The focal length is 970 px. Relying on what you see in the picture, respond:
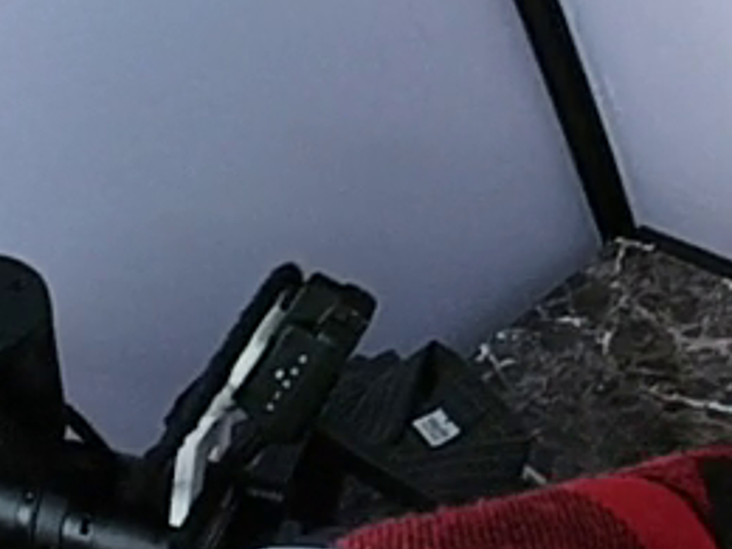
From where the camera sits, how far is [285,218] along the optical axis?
0.825 metres

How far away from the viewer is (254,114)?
78.2cm

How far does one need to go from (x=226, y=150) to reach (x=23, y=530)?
0.497m

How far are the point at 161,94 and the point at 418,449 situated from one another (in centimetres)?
33.7

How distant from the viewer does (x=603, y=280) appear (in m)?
0.902

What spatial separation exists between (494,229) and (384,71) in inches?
8.04

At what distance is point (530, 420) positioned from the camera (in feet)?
2.607

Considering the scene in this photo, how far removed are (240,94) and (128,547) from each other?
0.512 metres

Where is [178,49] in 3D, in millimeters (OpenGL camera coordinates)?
(-147, 176, -734)

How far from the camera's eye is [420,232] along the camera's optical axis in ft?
2.941

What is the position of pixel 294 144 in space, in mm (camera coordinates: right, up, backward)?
(-61, 109, -807)

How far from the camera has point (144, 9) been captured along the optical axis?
0.710 metres

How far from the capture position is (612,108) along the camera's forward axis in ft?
2.926

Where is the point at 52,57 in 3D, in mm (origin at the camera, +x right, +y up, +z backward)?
(-237, 162, -689)

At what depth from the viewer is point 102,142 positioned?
72.8 centimetres

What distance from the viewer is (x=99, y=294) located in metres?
0.766

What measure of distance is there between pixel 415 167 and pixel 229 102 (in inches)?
7.57

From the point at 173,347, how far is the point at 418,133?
0.947 feet
